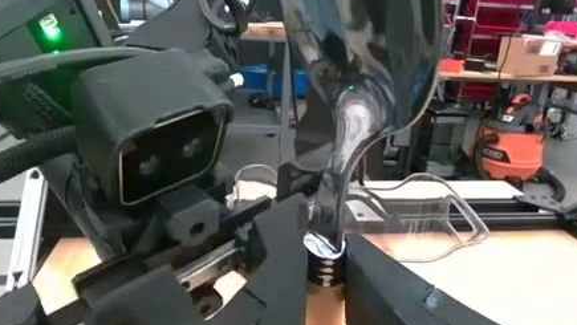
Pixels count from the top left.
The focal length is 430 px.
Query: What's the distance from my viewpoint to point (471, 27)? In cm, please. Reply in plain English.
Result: The z-distance from the camera to point (471, 27) is 384.3 cm.
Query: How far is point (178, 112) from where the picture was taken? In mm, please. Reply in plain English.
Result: Measured from the camera, point (178, 112) is 153 mm away.
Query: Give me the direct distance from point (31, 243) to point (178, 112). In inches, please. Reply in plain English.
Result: The segment joining point (31, 243) and point (178, 112) has a length of 16.0 in.
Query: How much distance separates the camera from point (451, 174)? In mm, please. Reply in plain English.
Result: Relative to the camera, point (451, 174) sits at a depth of 2959 mm.
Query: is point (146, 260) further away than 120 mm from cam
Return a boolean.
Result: true
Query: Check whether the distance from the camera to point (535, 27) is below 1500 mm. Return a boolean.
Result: false
